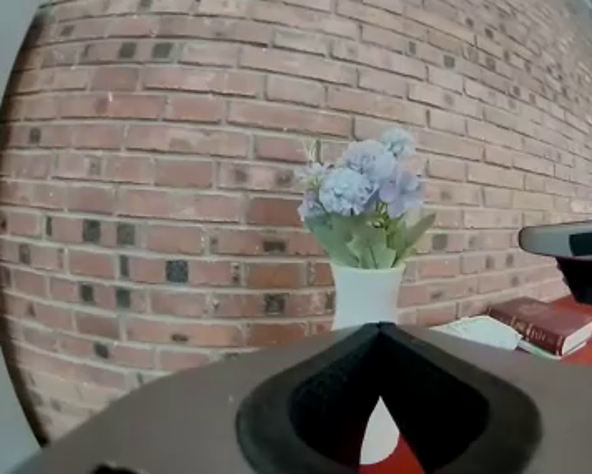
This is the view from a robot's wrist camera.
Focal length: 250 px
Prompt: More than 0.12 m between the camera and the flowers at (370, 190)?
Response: yes

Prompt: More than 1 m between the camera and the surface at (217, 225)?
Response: no

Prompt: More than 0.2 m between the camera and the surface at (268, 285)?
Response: yes

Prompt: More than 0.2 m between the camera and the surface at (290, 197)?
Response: yes

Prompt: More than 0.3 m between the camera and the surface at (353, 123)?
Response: yes

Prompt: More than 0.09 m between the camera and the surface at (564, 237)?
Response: yes

